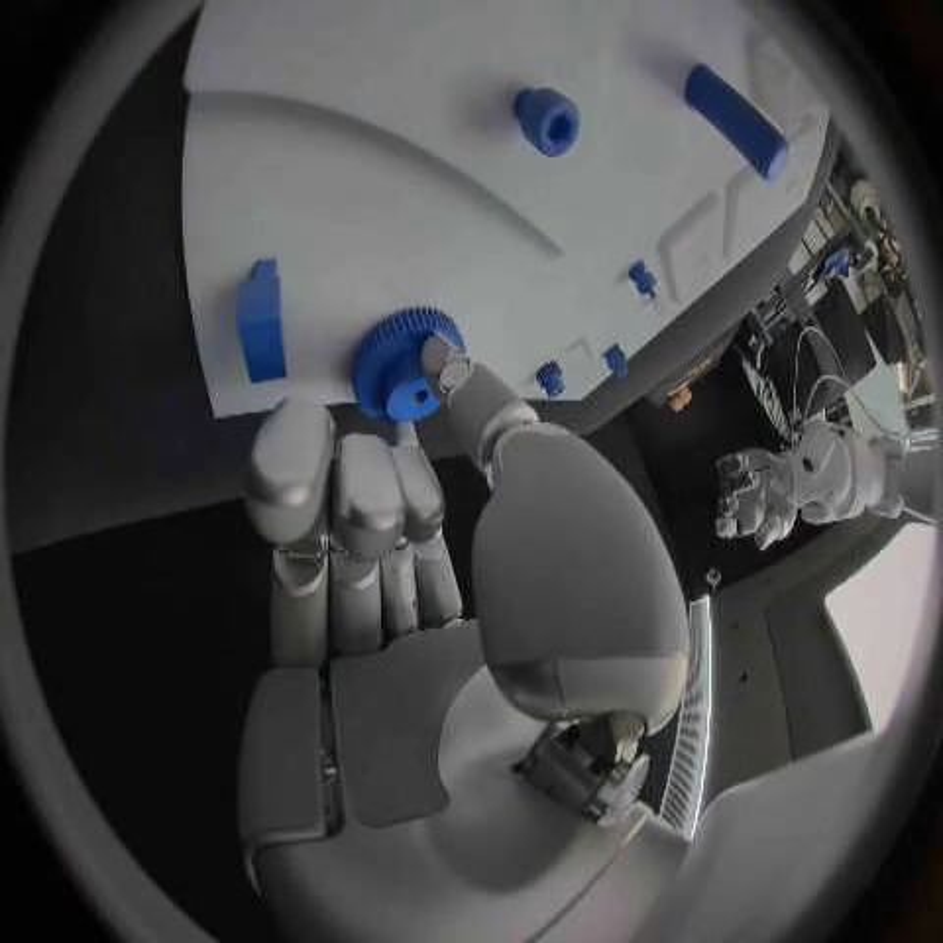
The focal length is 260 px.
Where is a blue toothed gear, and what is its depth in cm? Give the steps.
Pixel: (405, 366)
Edges: (379, 420), (425, 307)
Span in pixels = √((425 − 379)² + (420 − 307)²) = 122 px
Physical span ≈ 6.0 cm
Depth = focal length × physical span / span in pixels = 260 × 6.0 / 122 = 12.8 cm
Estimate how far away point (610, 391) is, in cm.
41.4
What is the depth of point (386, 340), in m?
0.108
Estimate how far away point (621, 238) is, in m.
0.111
